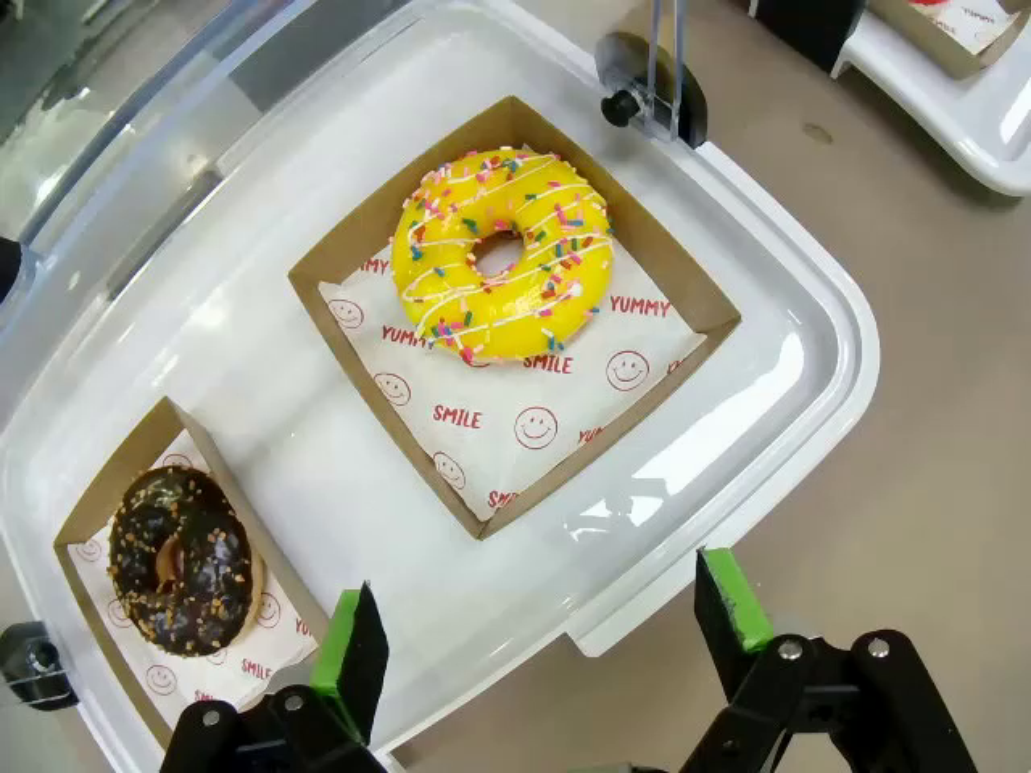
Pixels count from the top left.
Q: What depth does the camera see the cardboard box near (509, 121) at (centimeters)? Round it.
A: I'd estimate 24 centimeters.
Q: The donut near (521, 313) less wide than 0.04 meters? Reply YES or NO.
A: NO
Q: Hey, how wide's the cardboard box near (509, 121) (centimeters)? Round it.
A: Maybe 14 centimeters.
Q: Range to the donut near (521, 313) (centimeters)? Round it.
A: Around 22 centimeters.
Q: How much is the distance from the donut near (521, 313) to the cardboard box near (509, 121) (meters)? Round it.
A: The distance is about 0.10 meters.
